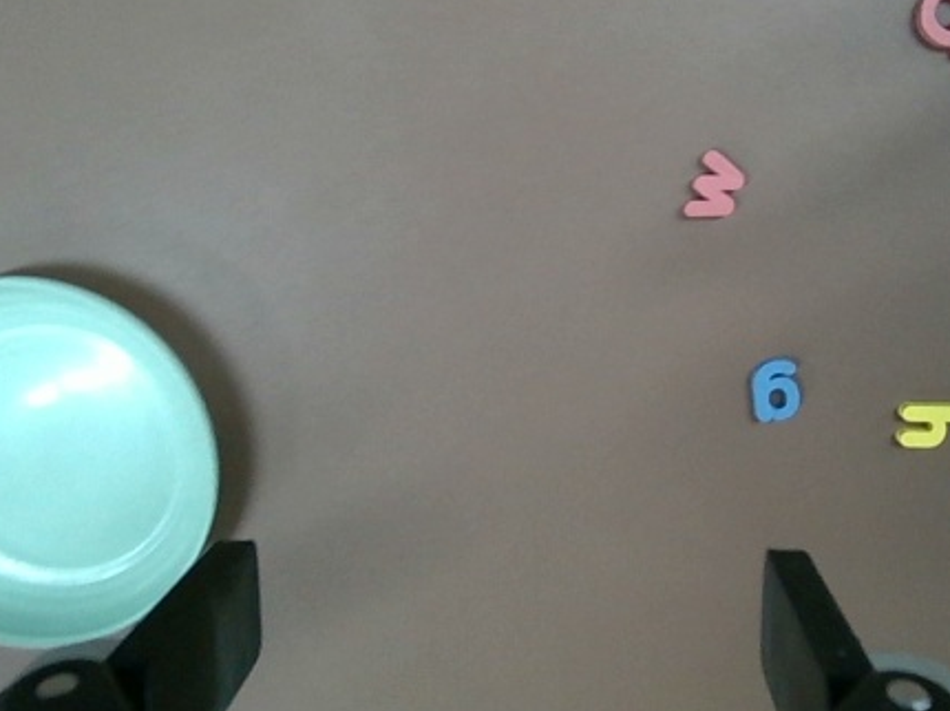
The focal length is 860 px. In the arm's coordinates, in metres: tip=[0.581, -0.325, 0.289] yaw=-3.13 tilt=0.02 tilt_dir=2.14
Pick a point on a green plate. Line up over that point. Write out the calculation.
Green plate: pixel (32, 455)
Going straight down, the gripper lands at: (542, 328)
Offset right in the picture ≈ -0.277 m
Offset up in the picture ≈ -0.062 m
Picture right, in the arm's axes = (cos(yaw), sin(yaw)) = (cos(-3.13), sin(-3.13)) = (-1.000, -0.012)
Picture up, in the arm's axes = (-sin(yaw), cos(yaw)) = (0.012, -1.000)
Move = offset right * picture right + offset up * picture up = -0.277 * (-1.000, -0.012) + (-0.062) * (0.012, -1.000) = (0.276, 0.065) m
Goal = tip + move = (0.581, -0.325) + (0.276, 0.065) = (0.857, -0.260) m
Length of the move = sqrt(0.276^2 + 0.065^2) = 0.284 m
Lined up already (within 0.02 m)? 0.284 >= 0.02, so no
